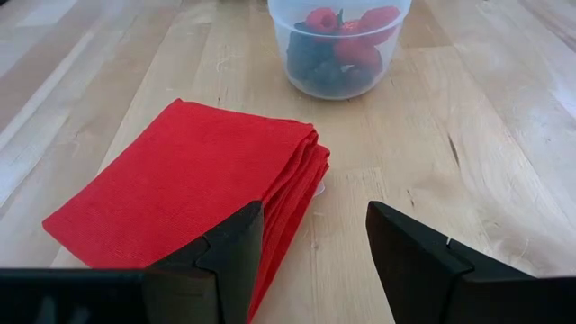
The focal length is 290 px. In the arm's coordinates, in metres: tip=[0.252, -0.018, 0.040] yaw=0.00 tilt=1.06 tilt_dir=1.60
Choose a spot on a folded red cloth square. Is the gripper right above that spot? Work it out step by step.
Folded red cloth square: pixel (190, 184)
Where the gripper would land: (315, 268)
Error right in the image ≈ -0.062 m
Error up in the image ≈ 0.031 m
Image right, in the arm's axes = (cos(yaw), sin(yaw)) = (cos(0.00), sin(0.00)) = (1.000, 0.000)
Image up, in the arm's axes = (-sin(yaw), cos(yaw)) = (0.000, 1.000)
Move = error right × image right + error up × image up = -0.062 × (1.000, 0.000) + 0.031 × (0.000, 1.000) = (-0.062, 0.031) m
New position = tip + move = (0.252, -0.018) + (-0.062, 0.031) = (0.190, 0.013) m
Length of the move = √((-0.062)² + 0.031²) = 0.069 m
Lined up (within 0.02 m)? 0.069 ≥ 0.02, so no
